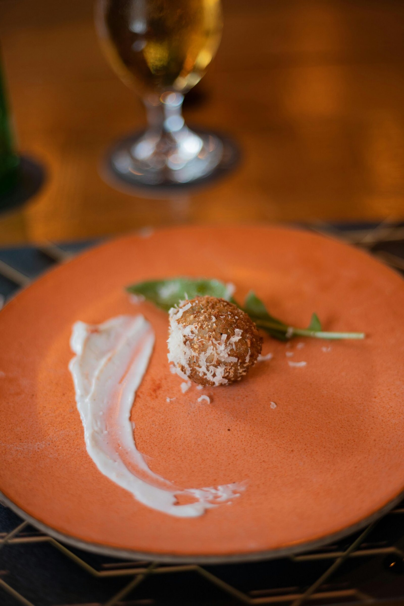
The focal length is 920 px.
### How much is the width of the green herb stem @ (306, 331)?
around 0.4 cm

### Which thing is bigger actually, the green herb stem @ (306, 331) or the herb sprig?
the herb sprig

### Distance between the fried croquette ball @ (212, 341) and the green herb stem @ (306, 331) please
around 6.9 cm

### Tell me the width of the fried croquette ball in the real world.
around 5.2 cm

